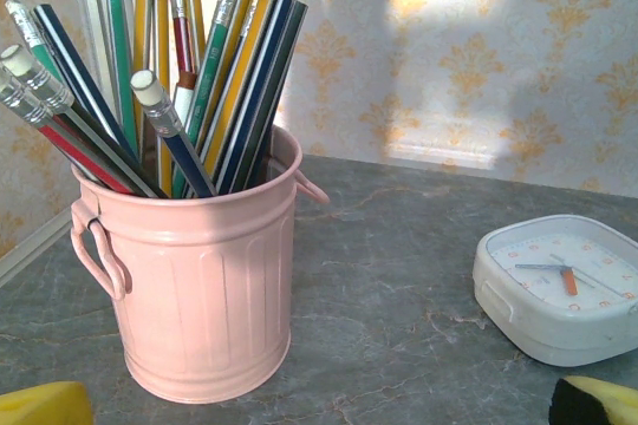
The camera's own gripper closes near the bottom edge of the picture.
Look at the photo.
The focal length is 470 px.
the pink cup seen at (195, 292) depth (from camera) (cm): 18.9
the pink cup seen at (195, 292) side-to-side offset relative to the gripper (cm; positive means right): -5.0
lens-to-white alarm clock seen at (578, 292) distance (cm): 25.0
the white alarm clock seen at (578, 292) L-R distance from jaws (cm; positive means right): 14.1
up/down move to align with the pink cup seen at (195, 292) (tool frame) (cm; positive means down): 3.2
